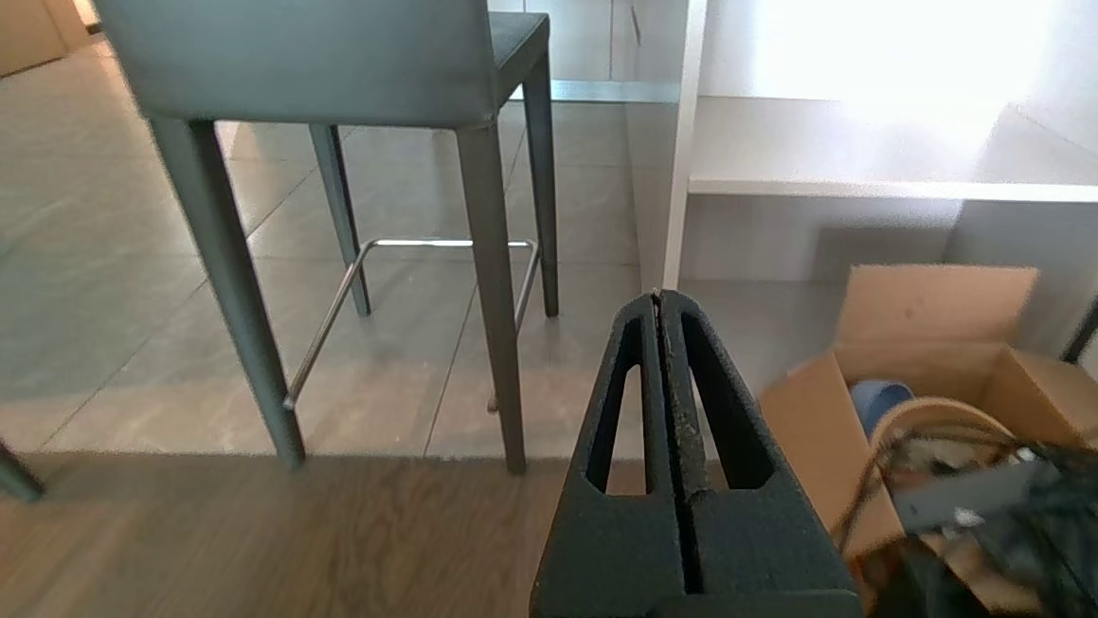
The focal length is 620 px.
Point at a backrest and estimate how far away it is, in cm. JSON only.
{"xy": [262, 54], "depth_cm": 60.8}
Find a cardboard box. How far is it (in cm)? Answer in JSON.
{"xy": [44, 32], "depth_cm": 275.4}
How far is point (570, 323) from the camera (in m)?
1.29
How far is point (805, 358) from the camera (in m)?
1.01
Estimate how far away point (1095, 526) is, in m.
0.52
